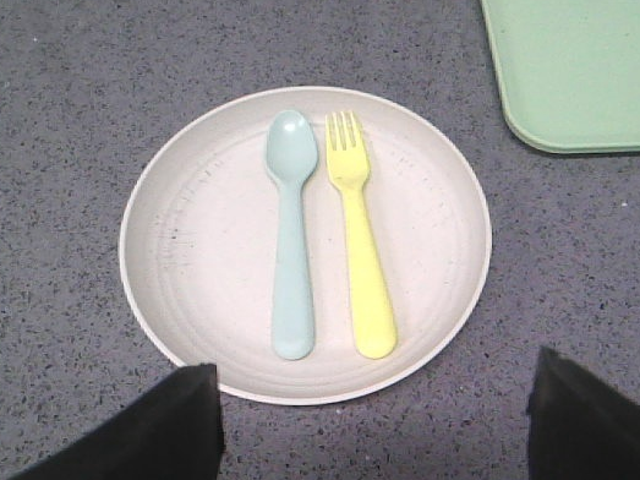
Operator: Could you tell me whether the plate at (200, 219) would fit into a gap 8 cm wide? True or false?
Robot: False.
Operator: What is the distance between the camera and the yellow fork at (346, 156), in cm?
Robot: About 37.2 cm.
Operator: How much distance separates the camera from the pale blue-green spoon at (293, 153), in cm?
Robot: About 36.8 cm.
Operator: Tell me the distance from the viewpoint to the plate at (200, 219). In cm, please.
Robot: About 35.3 cm.
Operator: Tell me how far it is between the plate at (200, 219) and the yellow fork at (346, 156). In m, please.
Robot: About 0.096 m.
